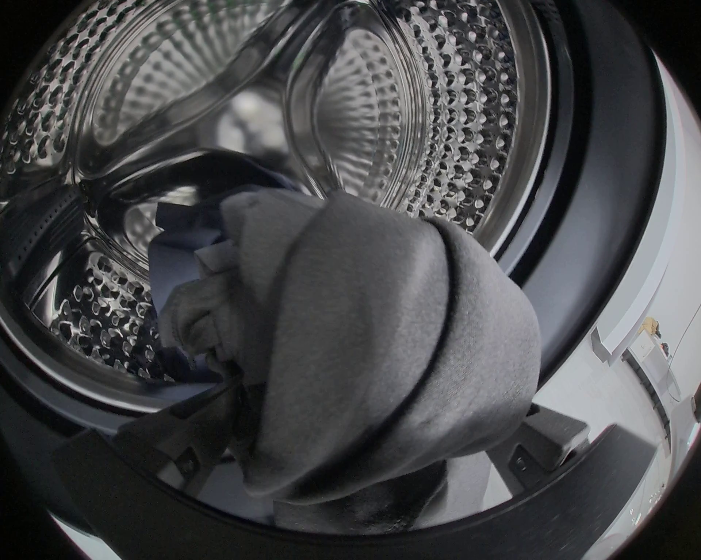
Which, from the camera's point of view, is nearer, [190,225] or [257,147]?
[190,225]

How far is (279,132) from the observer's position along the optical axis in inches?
6.66

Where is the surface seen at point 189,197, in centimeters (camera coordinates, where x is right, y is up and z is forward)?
(-17.4, 8.9, 15.7)

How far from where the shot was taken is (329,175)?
0.23 m

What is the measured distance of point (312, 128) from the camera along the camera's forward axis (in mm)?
183

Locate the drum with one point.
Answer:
[380, 109]

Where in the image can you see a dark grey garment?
(380,327)

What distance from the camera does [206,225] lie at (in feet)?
0.43

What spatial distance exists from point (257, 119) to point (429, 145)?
9.82 inches

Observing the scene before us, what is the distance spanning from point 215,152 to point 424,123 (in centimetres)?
29.7

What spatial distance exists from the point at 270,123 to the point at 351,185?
0.15m

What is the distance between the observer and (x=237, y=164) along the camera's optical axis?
165 mm

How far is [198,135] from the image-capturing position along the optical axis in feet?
0.44

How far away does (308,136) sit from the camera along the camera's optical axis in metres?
0.19

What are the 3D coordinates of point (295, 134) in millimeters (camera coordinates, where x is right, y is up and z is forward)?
(-62, 164, 178)

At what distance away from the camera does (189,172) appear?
153 millimetres

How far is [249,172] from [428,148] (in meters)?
0.27
